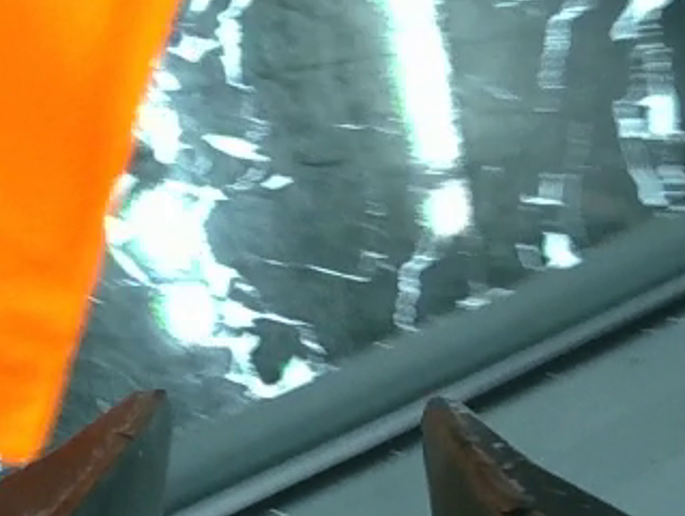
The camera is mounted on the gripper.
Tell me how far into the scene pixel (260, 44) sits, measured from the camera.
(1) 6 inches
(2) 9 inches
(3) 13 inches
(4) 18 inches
2
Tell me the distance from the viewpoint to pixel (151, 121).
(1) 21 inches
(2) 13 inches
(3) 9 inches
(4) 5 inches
3
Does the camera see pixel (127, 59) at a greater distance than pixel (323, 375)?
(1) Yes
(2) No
2
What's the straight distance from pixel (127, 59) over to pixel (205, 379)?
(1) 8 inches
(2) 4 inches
2
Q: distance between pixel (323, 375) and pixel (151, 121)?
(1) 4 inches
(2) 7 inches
1
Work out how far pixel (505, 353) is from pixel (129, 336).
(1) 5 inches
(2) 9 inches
1
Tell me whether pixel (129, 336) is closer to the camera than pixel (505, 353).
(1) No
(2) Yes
2
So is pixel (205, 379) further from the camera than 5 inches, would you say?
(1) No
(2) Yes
2
